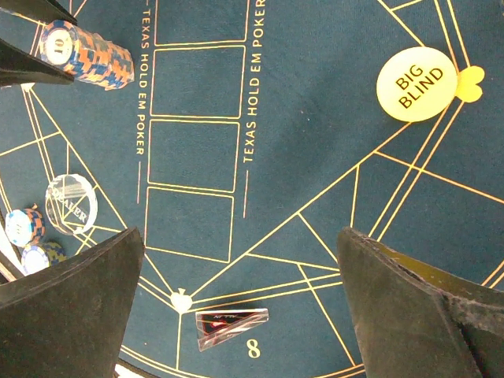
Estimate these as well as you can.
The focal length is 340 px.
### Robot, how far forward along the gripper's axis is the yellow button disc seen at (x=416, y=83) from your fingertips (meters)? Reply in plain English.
For the fingertips to be even with the yellow button disc seen at (x=416, y=83), the arm must advance 0.127 meters.

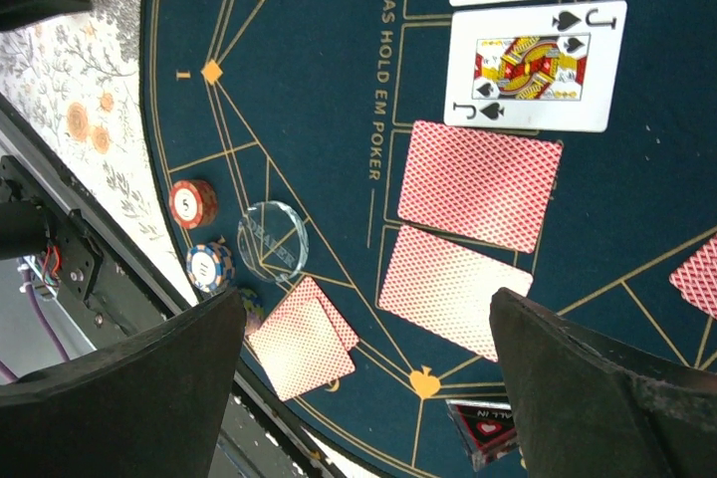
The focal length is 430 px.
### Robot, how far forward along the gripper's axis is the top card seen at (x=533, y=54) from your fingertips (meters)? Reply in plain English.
For the fingertips to be even with the top card seen at (x=533, y=54), the arm must advance 0.146 meters.

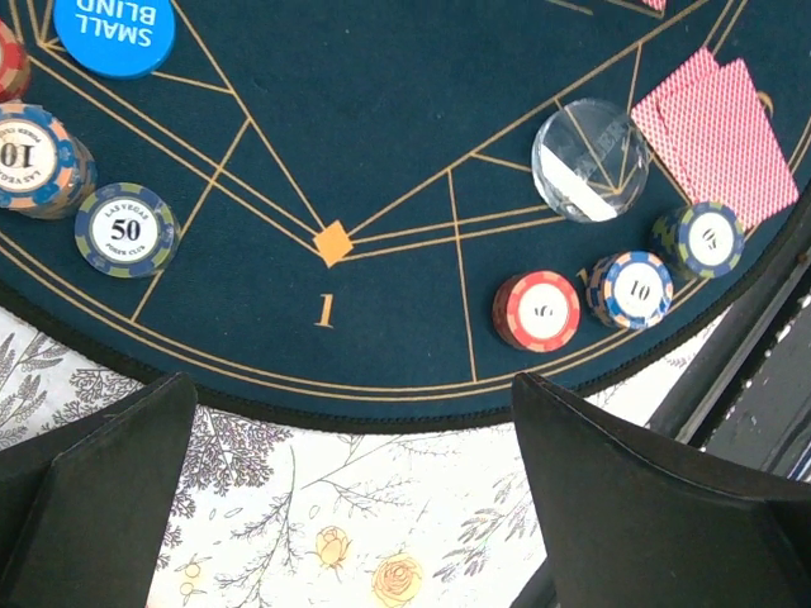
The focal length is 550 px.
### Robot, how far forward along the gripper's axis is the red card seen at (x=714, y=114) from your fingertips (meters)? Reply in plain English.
For the fingertips to be even with the red card seen at (x=714, y=114), the arm must advance 0.198 meters.

